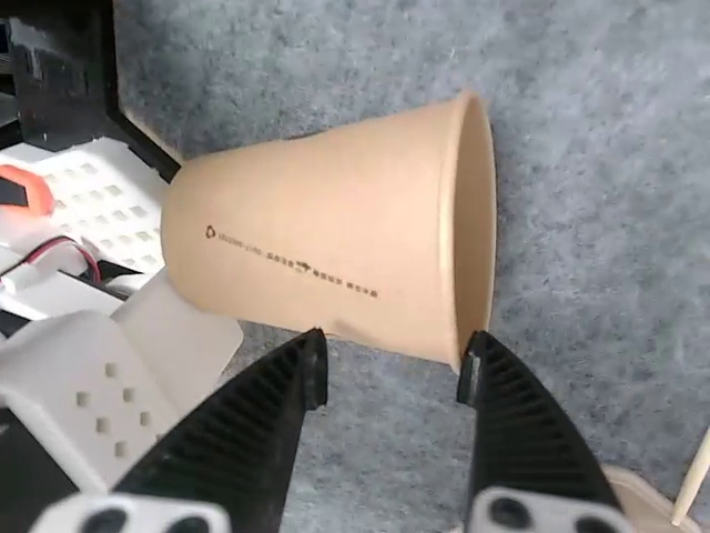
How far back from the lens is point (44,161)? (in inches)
approx. 6.8in
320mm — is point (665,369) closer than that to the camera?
yes
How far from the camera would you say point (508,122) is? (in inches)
approx. 6.0in
